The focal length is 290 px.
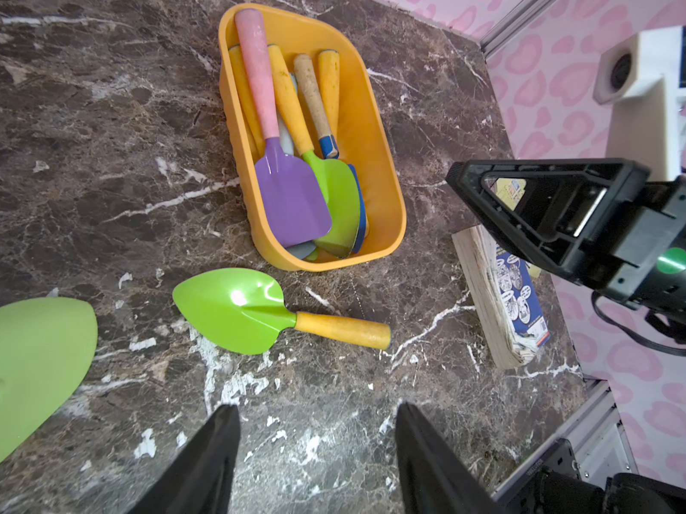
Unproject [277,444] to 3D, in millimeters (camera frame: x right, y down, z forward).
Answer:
(-61, 160, 258)

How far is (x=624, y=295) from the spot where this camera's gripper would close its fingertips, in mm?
182

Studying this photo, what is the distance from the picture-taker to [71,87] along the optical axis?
0.224 meters

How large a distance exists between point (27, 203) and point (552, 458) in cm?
68.8

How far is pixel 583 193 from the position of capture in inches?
7.03

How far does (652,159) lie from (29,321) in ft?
1.317

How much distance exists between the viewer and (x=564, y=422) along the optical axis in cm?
52.0

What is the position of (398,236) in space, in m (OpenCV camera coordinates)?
(0.055, -0.019, 0.301)

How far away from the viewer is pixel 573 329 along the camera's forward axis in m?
0.654

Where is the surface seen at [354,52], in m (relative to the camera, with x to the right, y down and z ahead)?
(0.011, -0.215, 0.325)

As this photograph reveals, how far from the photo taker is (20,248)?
7.37 inches

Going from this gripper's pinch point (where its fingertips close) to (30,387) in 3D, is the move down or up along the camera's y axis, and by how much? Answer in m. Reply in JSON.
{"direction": "down", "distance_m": 0.032}

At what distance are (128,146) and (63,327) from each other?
14.8cm

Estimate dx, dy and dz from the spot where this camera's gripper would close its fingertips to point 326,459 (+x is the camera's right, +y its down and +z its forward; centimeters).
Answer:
(-0.9, 13.4, 18.5)

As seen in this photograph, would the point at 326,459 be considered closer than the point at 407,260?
Yes

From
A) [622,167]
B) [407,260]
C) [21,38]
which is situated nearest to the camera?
[622,167]

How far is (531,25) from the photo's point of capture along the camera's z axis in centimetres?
65.5

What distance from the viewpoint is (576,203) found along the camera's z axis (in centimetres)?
18.1

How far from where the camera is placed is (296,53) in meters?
0.315

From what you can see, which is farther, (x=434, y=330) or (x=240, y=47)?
(x=434, y=330)

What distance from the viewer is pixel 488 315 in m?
0.444

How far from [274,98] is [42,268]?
23.1cm

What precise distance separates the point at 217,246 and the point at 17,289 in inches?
5.53

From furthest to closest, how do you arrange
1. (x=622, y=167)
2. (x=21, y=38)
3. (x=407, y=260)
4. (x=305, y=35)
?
(x=407, y=260), (x=305, y=35), (x=21, y=38), (x=622, y=167)

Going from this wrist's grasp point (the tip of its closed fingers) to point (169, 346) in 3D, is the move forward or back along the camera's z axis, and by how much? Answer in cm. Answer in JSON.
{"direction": "forward", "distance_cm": 13.1}

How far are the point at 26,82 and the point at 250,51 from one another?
18.1cm

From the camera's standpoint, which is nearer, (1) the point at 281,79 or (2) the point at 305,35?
(1) the point at 281,79
